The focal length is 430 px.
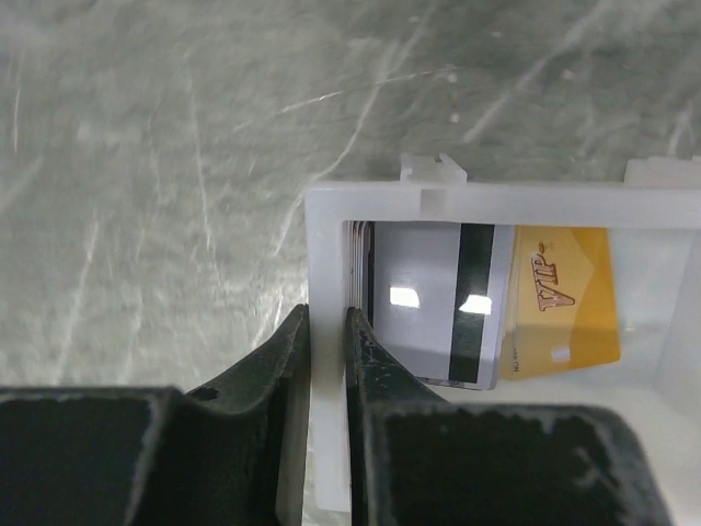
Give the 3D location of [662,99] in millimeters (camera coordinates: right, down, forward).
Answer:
(125, -66, 169)

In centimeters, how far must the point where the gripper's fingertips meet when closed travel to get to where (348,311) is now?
1.5

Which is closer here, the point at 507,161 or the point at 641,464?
the point at 641,464

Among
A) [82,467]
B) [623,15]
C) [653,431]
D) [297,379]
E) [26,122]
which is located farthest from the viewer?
[26,122]

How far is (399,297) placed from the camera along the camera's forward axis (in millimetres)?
182

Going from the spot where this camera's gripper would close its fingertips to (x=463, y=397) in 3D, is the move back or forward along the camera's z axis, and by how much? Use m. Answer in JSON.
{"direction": "forward", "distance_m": 0.041}

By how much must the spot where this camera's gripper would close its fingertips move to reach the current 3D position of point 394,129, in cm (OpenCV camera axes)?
(1.9, -7.8, 3.7)

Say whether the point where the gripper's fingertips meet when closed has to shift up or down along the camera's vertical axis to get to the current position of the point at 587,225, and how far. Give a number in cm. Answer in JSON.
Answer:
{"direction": "up", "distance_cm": 2.9}

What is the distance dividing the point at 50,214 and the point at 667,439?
12.24 inches

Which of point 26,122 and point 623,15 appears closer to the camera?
point 623,15

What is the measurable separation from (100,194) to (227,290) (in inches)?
3.13

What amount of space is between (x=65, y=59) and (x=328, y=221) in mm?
166

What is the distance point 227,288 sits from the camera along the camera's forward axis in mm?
223

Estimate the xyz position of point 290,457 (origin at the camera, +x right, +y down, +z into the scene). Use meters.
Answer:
(-0.012, 0.039, 0.086)

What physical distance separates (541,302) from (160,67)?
201 millimetres

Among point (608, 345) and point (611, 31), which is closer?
point (611, 31)

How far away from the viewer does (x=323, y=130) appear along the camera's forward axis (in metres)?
0.190

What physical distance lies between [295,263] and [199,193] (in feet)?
0.187

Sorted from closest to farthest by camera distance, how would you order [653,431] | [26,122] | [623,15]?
[623,15]
[653,431]
[26,122]

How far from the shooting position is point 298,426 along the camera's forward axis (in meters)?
0.098

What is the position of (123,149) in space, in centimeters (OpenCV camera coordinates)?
(-10.9, -5.6, 20.5)

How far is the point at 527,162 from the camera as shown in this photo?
18.4 cm

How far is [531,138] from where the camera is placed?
0.592 feet

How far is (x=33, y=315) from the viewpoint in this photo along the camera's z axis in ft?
0.804

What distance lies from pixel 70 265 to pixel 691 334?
0.307 meters

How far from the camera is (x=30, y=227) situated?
0.226 meters

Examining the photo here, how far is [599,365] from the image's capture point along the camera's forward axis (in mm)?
204
